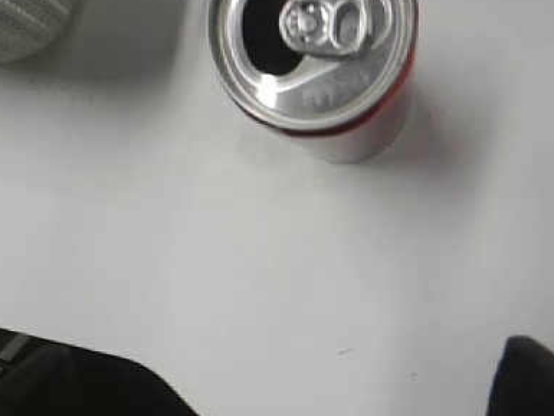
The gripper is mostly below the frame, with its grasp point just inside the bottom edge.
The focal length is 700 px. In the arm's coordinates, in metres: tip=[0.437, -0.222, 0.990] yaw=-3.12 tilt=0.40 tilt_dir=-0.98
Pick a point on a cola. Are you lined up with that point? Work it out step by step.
Cola: at (311, 43)
Spot straight below the gripper: (378, 267)
Gap right in the image ≈ -0.008 m
Gap up in the image ≈ 0.074 m
Image right, in the arm's axes = (cos(yaw), sin(yaw)) = (cos(-3.12), sin(-3.12)) = (-1.000, -0.022)
Image up, in the arm's axes = (-sin(yaw), cos(yaw)) = (0.022, -1.000)
Move = gap right × image right + gap up × image up = -0.008 × (-1.000, -0.022) + 0.074 × (0.022, -1.000) = (0.010, -0.074) m
New position = tip + move = (0.437, -0.222) + (0.010, -0.074) = (0.447, -0.296) m
Distance to move = √(0.010² + (-0.074)²) = 0.075 m
Lined up (within 0.02 m)? 0.075 ≥ 0.02, so no
